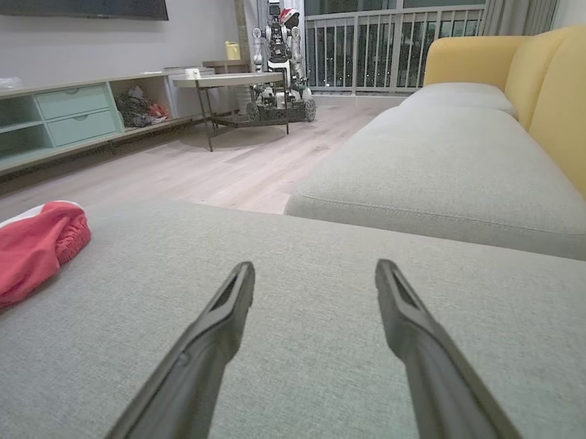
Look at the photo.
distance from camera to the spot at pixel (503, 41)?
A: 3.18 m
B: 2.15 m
B
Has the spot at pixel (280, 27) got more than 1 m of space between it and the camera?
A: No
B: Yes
B
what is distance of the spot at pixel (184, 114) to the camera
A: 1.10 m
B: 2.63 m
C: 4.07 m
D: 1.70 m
B
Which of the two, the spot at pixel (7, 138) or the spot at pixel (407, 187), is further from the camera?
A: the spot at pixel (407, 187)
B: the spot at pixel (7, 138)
B
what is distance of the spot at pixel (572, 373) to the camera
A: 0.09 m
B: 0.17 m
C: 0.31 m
B
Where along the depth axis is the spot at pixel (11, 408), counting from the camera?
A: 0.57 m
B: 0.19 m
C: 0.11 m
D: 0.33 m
B
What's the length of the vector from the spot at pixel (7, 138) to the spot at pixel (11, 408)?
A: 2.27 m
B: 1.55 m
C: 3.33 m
A
